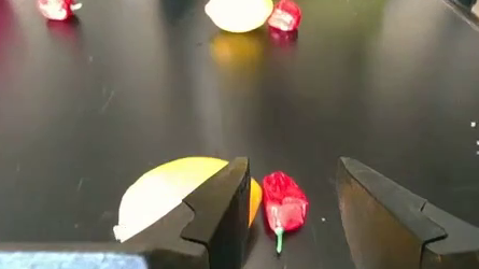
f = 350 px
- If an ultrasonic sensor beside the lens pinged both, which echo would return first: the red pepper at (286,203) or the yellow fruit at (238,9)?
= the red pepper
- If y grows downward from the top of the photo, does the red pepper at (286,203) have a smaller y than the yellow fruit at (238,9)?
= no
